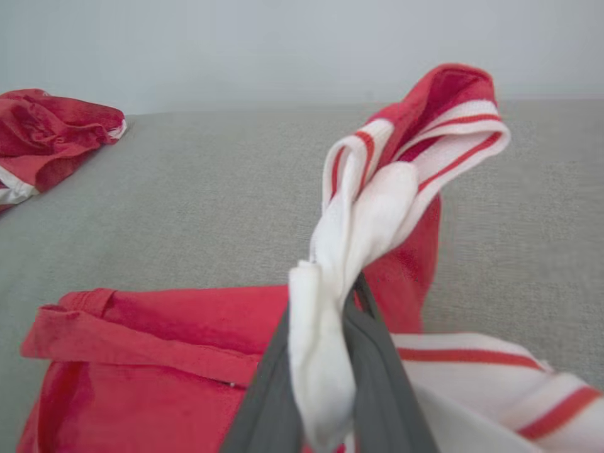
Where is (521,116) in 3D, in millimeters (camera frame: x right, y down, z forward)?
(222, -114, 299)

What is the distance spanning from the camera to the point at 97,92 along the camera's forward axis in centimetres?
81.6

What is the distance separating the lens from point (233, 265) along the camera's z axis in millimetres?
268

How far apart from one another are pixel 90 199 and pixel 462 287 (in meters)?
0.421

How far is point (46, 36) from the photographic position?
0.730 meters

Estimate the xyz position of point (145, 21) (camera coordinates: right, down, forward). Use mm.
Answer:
(-286, -376, 621)

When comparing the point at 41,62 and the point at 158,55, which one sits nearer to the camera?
the point at 158,55

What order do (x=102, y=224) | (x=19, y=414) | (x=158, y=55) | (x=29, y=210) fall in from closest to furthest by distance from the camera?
1. (x=19, y=414)
2. (x=102, y=224)
3. (x=29, y=210)
4. (x=158, y=55)

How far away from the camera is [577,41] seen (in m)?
0.397

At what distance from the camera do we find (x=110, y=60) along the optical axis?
0.723 metres

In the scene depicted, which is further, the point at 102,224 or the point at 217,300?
the point at 102,224

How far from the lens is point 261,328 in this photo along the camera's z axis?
0.220 meters

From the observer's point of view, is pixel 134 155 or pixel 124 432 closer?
pixel 124 432

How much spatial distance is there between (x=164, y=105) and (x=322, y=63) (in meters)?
0.408

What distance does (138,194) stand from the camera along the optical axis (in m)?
0.375

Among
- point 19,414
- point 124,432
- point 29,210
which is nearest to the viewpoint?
point 124,432

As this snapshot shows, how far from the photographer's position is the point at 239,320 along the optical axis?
0.747ft

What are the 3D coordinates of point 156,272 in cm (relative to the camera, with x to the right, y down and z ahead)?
(-12.9, 4.2, 29.1)

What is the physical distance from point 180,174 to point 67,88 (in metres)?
0.697

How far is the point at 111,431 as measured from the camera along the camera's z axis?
0.209 m

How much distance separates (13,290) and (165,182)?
0.629ft

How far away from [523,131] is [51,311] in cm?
43.4

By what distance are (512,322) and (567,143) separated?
190mm
